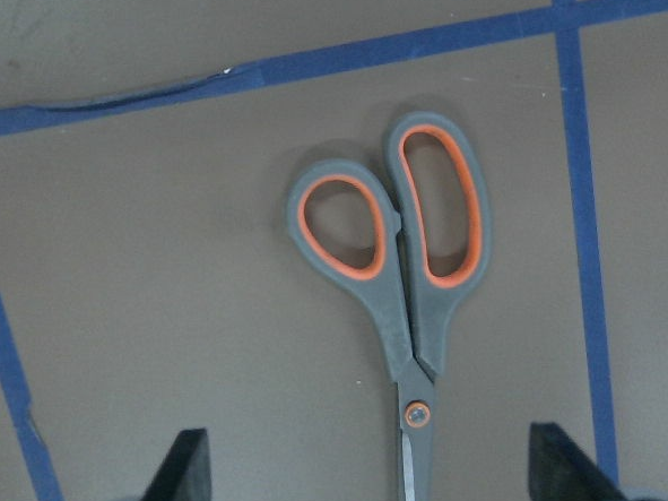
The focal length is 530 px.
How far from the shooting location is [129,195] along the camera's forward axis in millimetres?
196

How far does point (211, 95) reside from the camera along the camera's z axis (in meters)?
0.194

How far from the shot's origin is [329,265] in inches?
7.93

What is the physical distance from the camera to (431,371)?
21.7 centimetres

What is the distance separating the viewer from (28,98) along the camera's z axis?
187 millimetres

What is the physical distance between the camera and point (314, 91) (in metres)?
0.198

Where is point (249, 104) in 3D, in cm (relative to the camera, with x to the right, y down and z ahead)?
(-3.2, -5.5, 19.6)

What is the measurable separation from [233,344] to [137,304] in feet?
0.133

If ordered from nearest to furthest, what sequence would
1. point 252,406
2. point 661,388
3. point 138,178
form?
point 138,178 < point 252,406 < point 661,388

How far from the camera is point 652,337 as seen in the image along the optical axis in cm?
23.2

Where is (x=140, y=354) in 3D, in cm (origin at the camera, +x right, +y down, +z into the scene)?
(-7.7, 4.1, 20.7)

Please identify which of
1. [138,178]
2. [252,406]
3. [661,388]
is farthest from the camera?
[661,388]

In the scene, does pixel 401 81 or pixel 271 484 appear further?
pixel 271 484

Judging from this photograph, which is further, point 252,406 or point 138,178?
point 252,406

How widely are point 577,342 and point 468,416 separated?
0.057m

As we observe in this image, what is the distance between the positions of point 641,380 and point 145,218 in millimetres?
223

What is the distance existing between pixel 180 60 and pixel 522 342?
178 millimetres

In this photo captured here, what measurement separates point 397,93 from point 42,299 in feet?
0.516

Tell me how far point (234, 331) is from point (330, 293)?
0.041 m

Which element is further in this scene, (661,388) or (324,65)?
(661,388)

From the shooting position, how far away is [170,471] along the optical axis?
0.397ft

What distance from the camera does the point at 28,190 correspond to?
0.192 metres

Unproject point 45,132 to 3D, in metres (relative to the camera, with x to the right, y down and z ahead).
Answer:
(-0.105, -0.043, 0.189)
